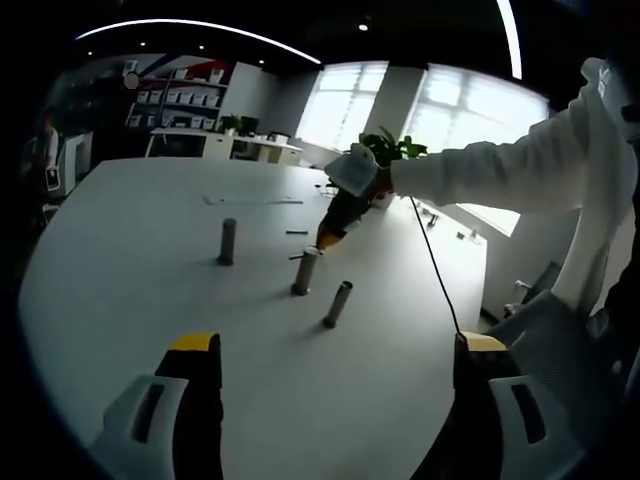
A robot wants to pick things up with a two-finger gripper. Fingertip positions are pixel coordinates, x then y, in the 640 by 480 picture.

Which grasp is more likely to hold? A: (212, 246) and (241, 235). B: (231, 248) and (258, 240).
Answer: A

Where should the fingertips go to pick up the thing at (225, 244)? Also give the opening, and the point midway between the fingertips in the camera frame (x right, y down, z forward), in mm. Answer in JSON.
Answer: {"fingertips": [[213, 239], [241, 242]], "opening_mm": 41, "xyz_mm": [-145, -3, 266]}

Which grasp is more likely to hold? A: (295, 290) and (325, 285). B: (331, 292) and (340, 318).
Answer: B

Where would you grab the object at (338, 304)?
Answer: [[324, 298], [351, 311]]

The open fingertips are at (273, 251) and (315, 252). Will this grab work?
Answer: No

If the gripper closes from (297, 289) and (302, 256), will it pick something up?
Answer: Yes

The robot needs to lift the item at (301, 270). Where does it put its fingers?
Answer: [[276, 266], [326, 274]]

